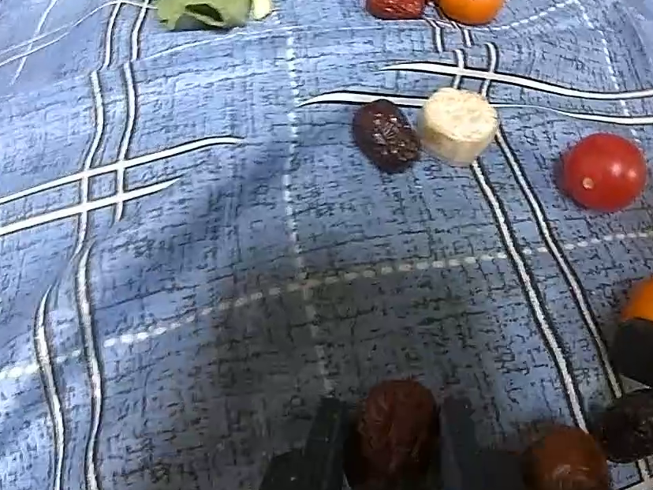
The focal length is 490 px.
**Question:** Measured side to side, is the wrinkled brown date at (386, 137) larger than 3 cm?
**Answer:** No.

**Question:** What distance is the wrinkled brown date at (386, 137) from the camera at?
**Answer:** 0.157 m.

